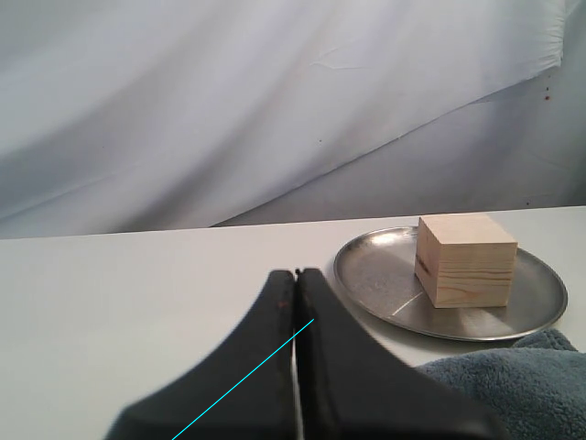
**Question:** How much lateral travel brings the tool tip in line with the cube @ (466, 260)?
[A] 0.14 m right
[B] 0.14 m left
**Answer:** A

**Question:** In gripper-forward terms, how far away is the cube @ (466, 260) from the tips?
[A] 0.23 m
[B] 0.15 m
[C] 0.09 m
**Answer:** A

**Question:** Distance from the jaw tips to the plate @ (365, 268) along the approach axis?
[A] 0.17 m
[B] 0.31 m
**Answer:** B

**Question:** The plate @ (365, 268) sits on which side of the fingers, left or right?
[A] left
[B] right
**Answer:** B

